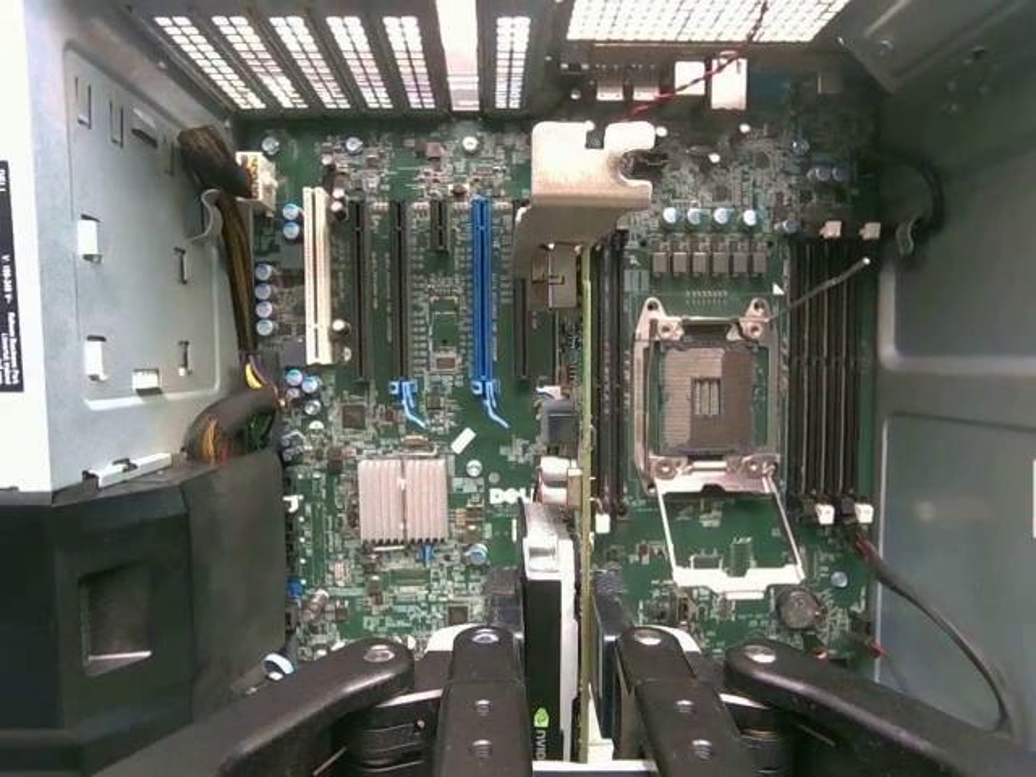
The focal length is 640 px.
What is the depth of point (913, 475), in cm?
30.8
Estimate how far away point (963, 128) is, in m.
0.28
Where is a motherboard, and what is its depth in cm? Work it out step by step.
Location: (433, 379)
Edges: (279, 368), (873, 366)
Size in pixels = sqrt((873 - 279)**2 + (368 - 366)**2) = 594 px
Actual size ~ 31.0 cm
Distance = focal length * actual size / size in pixels = 640 * 31.0 / 594 = 33.4 cm
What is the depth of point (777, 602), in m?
0.34
